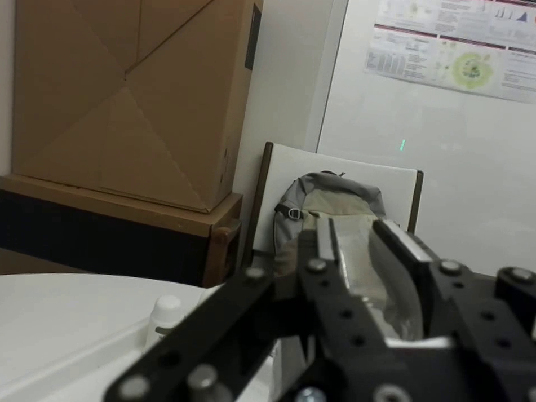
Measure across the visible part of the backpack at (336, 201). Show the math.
Real span ~ 27.8 cm
Endpoints: (274, 217), (380, 191)
Span in the image = sqrt((380 - 274)**2 + (217 - 191)**2) = 109 px
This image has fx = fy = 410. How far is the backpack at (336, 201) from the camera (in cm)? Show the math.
Depth = focal length * real span / span in the image = 410 * 27.8 / 109 = 104.6 cm
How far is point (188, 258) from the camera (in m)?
0.932
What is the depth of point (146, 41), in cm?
85.8
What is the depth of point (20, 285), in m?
0.597
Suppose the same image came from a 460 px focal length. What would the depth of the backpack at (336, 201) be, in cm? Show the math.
Depth = focal length * real span / span in the image = 460 * 27.8 / 109 = 117.3 cm
